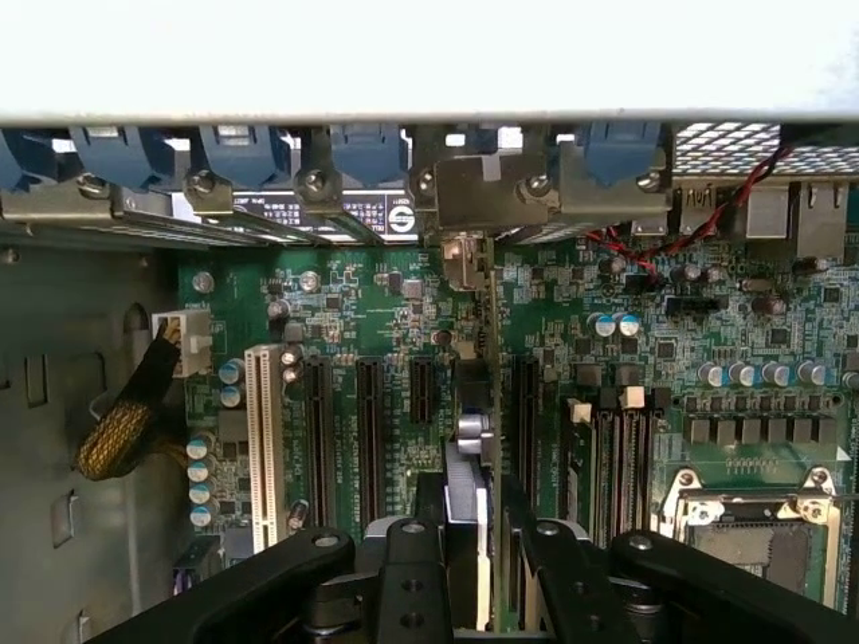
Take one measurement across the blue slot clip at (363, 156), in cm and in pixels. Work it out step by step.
Real size ≈ 1.2 cm
Edges: (333, 156), (407, 156)
Size in pixels = 407 - 333 = 74 px
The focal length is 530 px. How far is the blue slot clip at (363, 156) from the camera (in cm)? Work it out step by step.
Distance from the camera = focal length * real size / size in pixels = 530 * 1.2 / 74 = 8.6 cm
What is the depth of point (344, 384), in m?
0.211
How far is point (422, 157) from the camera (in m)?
0.094
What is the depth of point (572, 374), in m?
0.211
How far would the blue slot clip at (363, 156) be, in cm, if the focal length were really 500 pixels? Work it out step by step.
Distance from the camera = focal length * real size / size in pixels = 500 * 1.2 / 74 = 8.1 cm
